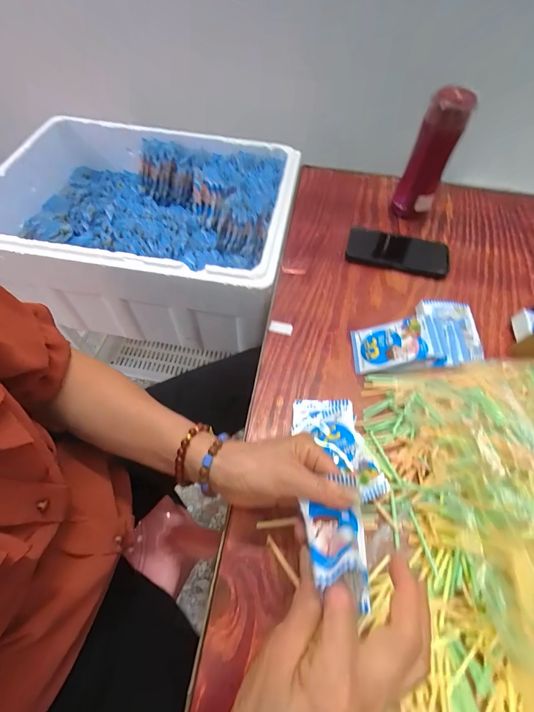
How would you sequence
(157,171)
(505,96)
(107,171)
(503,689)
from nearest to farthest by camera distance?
1. (503,689)
2. (505,96)
3. (157,171)
4. (107,171)

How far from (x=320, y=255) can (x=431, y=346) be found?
255 mm

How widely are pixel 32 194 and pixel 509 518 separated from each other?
0.979 meters

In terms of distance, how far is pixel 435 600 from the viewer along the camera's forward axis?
0.985 feet

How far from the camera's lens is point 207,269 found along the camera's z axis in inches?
20.43

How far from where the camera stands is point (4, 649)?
0.898 feet

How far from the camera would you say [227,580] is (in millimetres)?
317

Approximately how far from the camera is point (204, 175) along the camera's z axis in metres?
0.692

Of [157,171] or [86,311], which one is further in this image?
[157,171]

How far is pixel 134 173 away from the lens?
31.48 inches

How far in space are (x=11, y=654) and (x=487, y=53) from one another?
36.46 inches

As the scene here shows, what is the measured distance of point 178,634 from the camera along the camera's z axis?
0.406 meters

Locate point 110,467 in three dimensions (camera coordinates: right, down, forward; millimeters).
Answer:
(-188, 135, 397)

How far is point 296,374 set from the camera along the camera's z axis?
0.435 metres

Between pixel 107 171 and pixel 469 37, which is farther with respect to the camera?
pixel 107 171

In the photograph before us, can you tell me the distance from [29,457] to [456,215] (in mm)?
763

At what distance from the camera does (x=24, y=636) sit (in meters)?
0.280

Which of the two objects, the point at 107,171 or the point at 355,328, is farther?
the point at 107,171

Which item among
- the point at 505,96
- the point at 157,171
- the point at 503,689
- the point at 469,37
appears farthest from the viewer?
the point at 157,171

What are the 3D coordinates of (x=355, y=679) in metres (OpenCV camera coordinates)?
(0.048, 0.173, 0.176)

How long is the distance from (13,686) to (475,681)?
383mm

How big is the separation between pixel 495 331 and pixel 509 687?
406mm

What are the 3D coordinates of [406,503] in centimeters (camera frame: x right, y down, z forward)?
(14.9, 15.7, 35.0)
